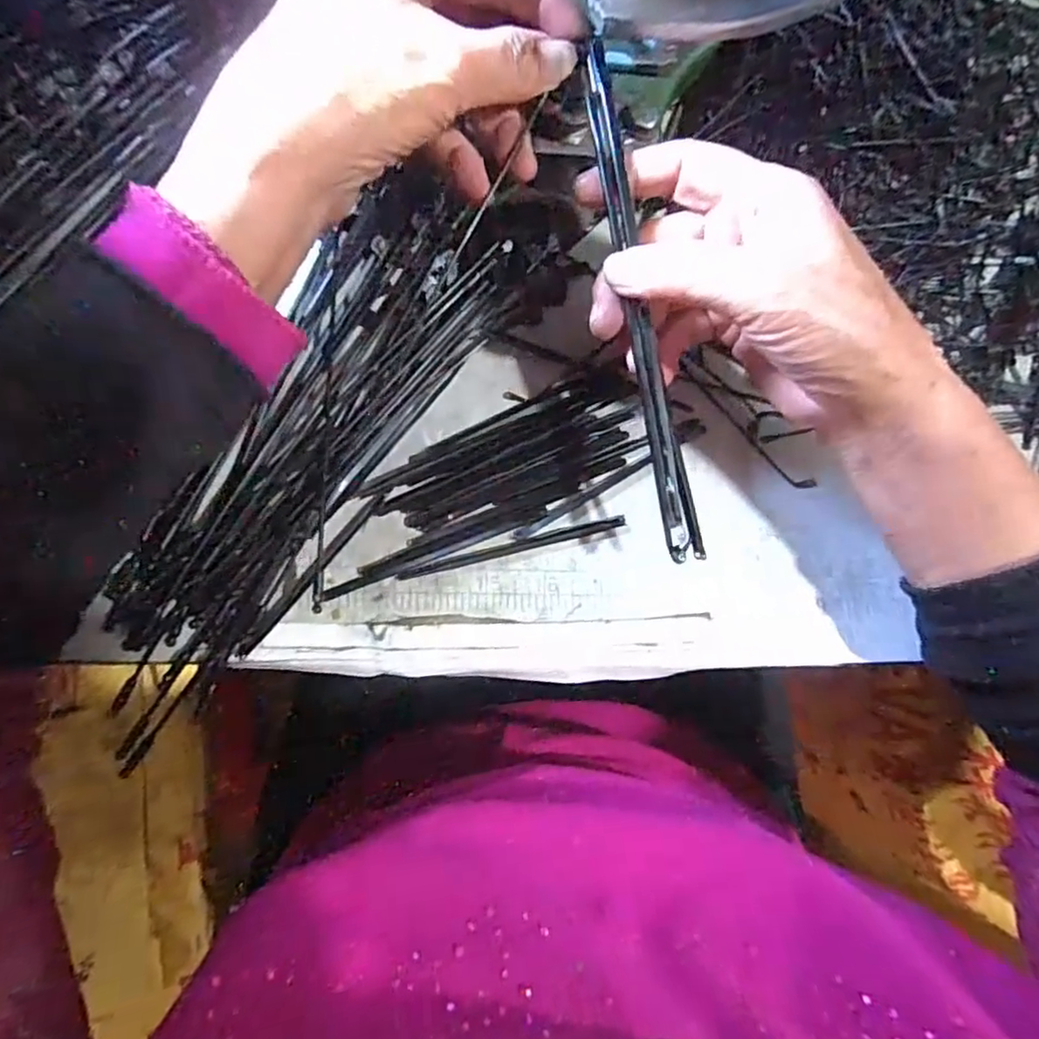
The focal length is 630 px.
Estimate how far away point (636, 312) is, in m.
0.232
